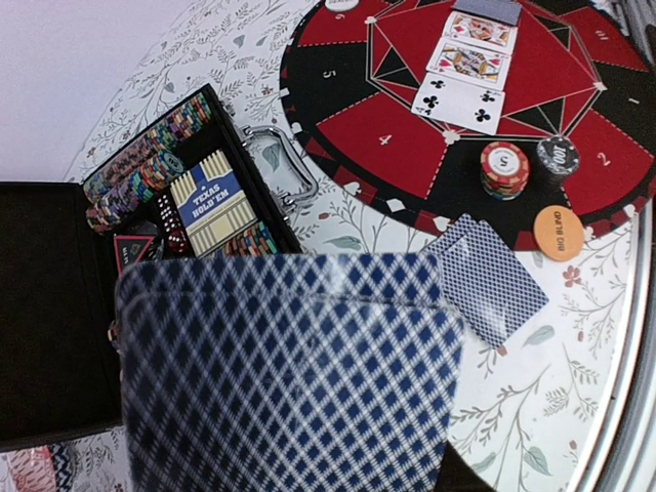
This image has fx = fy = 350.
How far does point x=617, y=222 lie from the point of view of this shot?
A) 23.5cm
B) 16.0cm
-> A
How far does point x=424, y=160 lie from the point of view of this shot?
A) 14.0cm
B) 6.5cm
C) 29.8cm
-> C
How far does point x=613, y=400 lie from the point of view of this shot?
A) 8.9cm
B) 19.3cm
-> B
